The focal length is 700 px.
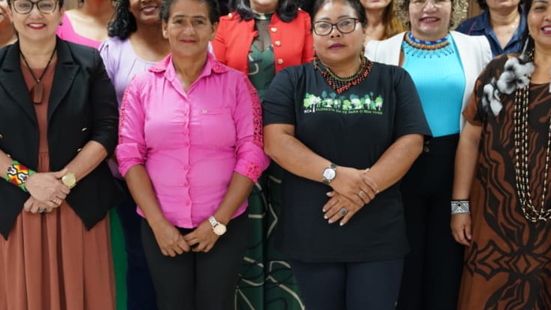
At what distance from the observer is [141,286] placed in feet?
10.7

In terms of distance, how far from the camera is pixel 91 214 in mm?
2499

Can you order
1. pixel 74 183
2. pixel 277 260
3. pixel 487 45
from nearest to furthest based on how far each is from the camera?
pixel 74 183
pixel 487 45
pixel 277 260

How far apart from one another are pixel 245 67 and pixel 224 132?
2.24 feet

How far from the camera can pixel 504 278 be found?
2.54m

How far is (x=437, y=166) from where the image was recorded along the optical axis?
274 centimetres

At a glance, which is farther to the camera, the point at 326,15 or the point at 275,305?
the point at 275,305

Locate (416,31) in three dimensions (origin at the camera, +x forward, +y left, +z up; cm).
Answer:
(287, -56, 49)

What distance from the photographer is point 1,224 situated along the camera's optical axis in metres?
2.44

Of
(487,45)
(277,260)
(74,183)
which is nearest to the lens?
(74,183)

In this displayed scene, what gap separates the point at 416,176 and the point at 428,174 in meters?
0.05

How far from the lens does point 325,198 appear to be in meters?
2.46

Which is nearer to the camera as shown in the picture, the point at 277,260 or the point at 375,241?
the point at 375,241

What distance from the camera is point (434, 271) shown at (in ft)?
9.35

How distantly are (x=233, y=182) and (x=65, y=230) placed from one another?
2.07ft

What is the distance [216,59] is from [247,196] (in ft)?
2.31

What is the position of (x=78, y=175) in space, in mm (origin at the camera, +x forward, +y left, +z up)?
(2441, 697, -73)

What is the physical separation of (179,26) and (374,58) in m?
0.86

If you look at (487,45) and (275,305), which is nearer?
(487,45)

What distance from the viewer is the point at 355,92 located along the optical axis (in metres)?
2.48

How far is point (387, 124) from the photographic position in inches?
96.9

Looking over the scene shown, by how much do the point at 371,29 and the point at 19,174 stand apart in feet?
6.42

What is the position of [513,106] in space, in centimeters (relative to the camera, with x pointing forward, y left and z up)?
(245, -80, 16)
